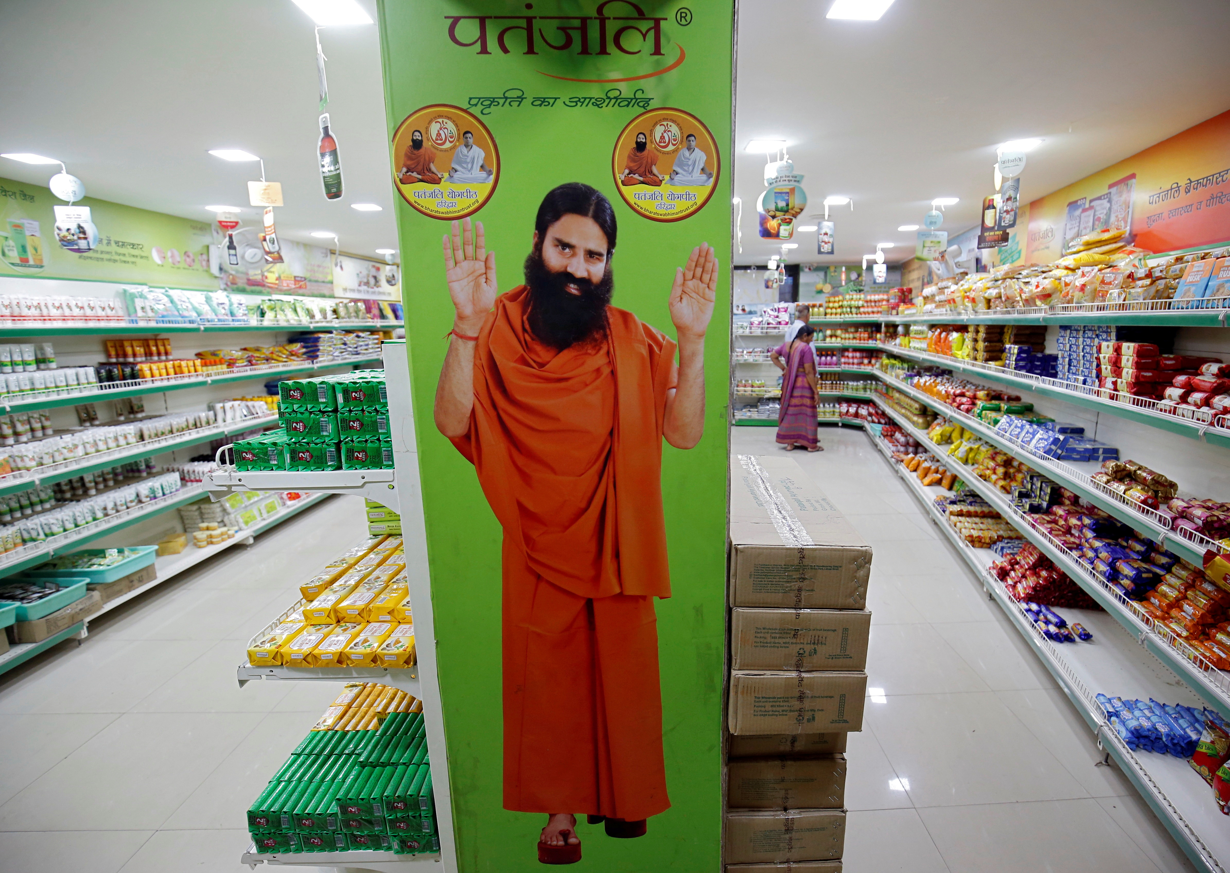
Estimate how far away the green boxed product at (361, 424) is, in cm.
161.3
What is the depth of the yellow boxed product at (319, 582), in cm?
207.8
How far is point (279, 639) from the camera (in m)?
1.757
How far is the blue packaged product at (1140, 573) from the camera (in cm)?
266.0
